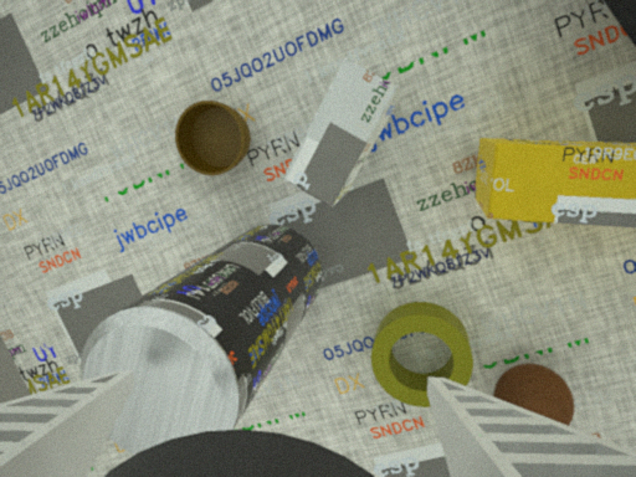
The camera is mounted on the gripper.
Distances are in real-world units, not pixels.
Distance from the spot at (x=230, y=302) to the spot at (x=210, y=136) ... 128 millimeters
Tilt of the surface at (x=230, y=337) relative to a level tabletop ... 90°
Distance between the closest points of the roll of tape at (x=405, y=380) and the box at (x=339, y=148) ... 66 millimeters
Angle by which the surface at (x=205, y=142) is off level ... 0°
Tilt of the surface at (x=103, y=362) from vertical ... 90°
